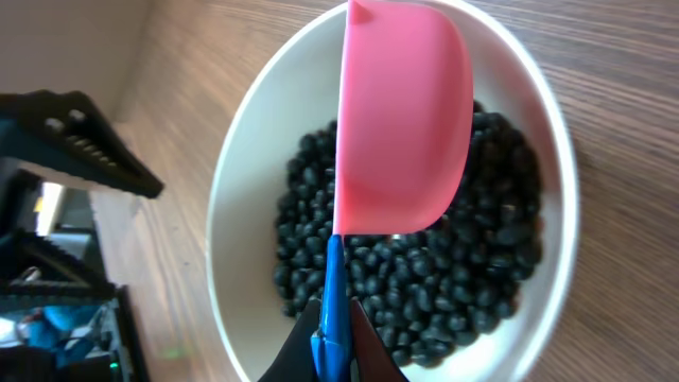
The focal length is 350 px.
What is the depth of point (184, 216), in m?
0.45
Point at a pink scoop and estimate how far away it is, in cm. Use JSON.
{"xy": [406, 97], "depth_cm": 9.2}
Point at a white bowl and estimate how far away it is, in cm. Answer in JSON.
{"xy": [289, 106], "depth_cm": 20.1}
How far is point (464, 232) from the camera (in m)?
0.14
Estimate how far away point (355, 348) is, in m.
0.07
